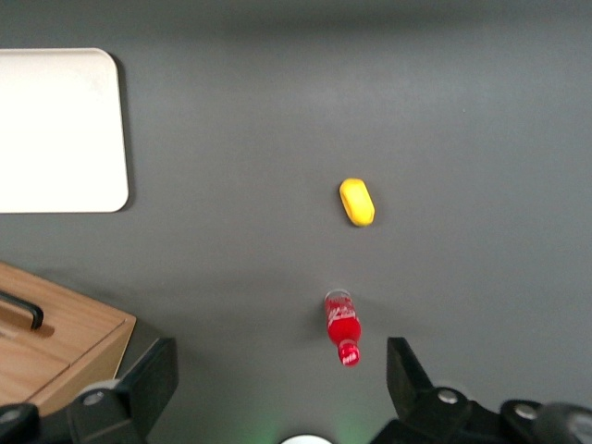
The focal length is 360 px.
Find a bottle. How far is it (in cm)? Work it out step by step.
Pixel: (344, 328)
Endpoints: (328, 332), (359, 322)
Span in the image = sqrt((359 - 328)**2 + (332 - 322)**2) = 33 px
Actual span ~ 5.0 cm
Distance = focal length * actual span / span in the image = 360 * 5.0 / 33 = 54.5 cm
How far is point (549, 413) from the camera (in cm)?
9.1
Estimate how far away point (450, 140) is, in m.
0.605
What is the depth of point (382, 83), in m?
0.589
